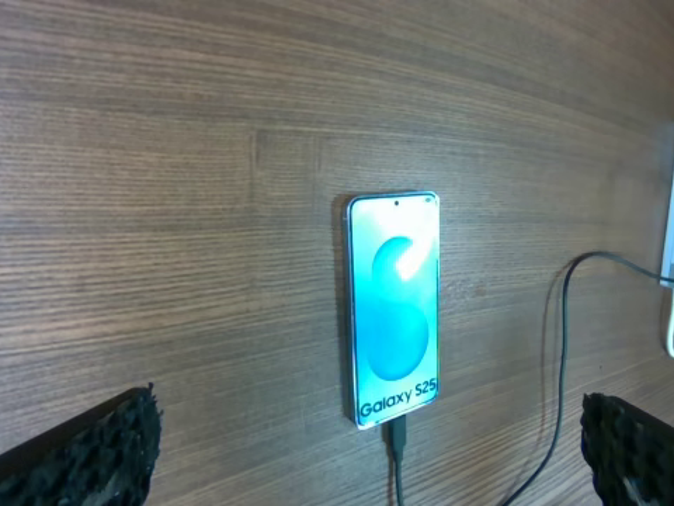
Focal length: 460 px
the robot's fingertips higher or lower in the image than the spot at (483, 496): higher
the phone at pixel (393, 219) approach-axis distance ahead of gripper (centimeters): 18.8
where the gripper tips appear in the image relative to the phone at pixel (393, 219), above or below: below
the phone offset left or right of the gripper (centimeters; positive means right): 0.9
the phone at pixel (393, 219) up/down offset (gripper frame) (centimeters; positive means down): 3.1
